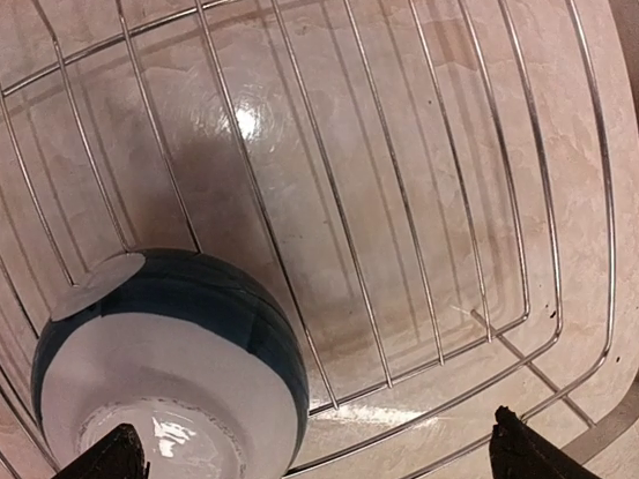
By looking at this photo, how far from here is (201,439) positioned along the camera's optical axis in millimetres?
103

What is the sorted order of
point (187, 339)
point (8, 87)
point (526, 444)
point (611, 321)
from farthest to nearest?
point (611, 321)
point (8, 87)
point (187, 339)
point (526, 444)

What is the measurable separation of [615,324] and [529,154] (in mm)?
177

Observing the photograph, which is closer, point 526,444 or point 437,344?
point 526,444

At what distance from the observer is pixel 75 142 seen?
0.163 metres

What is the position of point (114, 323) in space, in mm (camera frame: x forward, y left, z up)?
(108, 60, -25)

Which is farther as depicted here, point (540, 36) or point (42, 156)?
point (540, 36)

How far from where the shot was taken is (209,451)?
0.105 metres

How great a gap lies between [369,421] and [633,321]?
0.252m

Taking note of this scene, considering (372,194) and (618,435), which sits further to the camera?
(372,194)

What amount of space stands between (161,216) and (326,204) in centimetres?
7.9

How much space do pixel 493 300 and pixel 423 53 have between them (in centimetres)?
14.8

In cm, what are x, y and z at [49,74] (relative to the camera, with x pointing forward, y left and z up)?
(15.3, 12.8, 7.9)

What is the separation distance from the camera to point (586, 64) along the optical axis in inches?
8.48

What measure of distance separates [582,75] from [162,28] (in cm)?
25.3

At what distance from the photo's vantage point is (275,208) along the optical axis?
0.628 feet

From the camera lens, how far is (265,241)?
19.3 centimetres

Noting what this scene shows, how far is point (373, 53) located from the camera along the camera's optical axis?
186 mm

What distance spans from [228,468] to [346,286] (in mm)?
117

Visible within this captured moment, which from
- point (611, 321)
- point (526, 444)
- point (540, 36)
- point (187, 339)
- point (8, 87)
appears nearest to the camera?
point (526, 444)

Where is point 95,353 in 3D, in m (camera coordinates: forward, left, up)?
(0.104, 0.065, -0.033)

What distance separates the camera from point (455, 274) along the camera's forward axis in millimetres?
221

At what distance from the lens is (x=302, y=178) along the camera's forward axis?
0.191 meters
